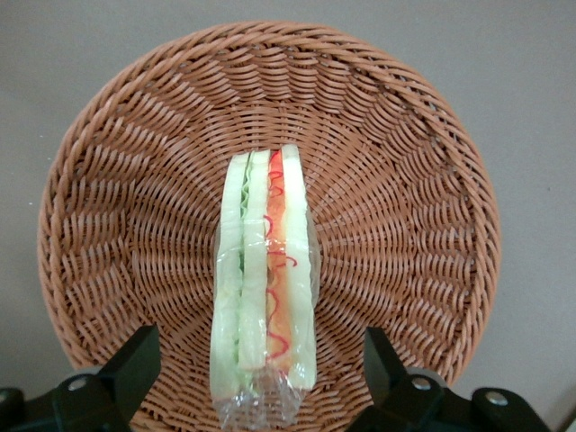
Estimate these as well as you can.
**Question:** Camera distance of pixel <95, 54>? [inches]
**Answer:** 10in.

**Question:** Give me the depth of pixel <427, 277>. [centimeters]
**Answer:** 25cm.

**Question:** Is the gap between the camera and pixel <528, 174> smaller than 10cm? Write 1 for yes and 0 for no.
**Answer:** 0

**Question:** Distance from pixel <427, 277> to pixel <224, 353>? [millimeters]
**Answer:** 164mm.

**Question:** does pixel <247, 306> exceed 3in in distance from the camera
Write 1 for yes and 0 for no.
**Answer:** 1

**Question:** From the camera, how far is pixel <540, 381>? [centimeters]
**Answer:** 29cm.

